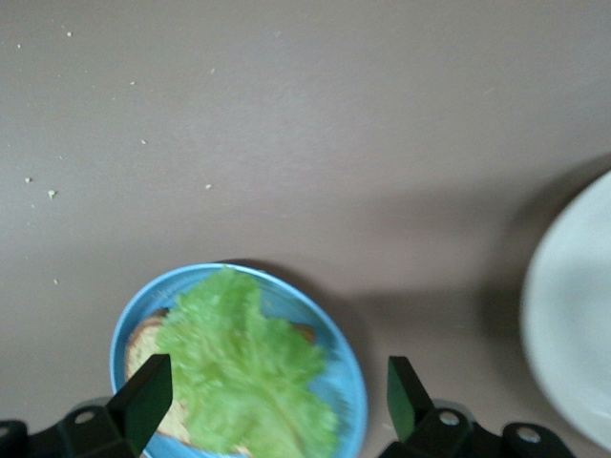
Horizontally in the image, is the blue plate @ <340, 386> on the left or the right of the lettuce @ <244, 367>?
right
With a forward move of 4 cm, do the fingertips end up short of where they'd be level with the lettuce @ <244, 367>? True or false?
true
